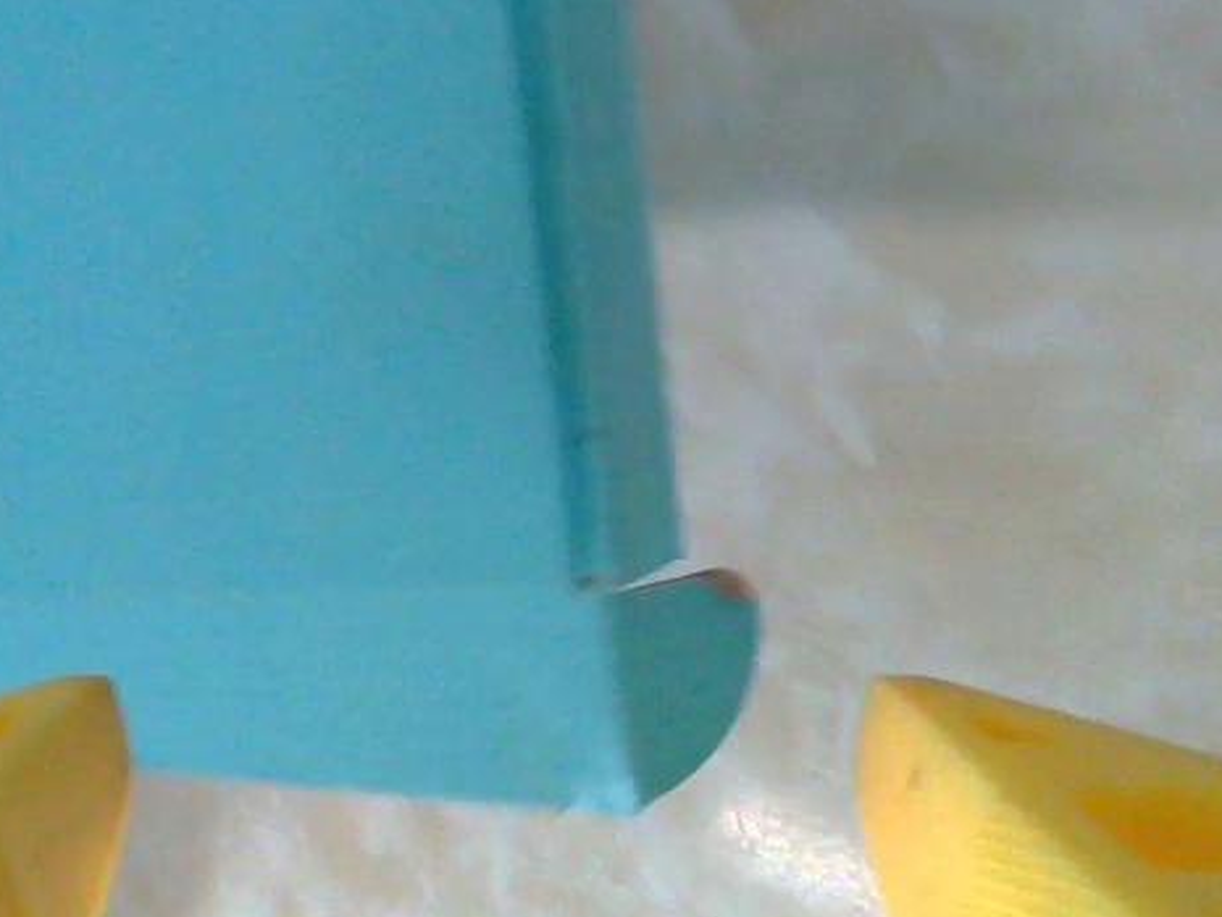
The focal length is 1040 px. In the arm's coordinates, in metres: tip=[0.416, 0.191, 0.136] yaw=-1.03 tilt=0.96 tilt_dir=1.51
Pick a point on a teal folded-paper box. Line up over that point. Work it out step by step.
Teal folded-paper box: pixel (201, 279)
Going straight down, the gripper lands at: (1060, 552)
Gap right in the picture ≈ -0.077 m
Gap up in the picture ≈ 0.047 m
Picture right, in the arm's axes = (cos(yaw), sin(yaw)) = (cos(-1.03), sin(-1.03)) = (0.515, -0.857)
Picture up, in the arm's axes = (-sin(yaw), cos(yaw)) = (0.857, 0.515)
Move = gap right × picture right + gap up × picture up = -0.077 × (0.515, -0.857) + 0.047 × (0.857, 0.515) = (0.001, 0.090) m
Goal = tip + move = (0.416, 0.191) + (0.001, 0.090) = (0.417, 0.281) m
Length of the move = √(0.001² + 0.090²) = 0.090 m
Already lined up (within 0.02 m)? 0.090 ≥ 0.02, so no
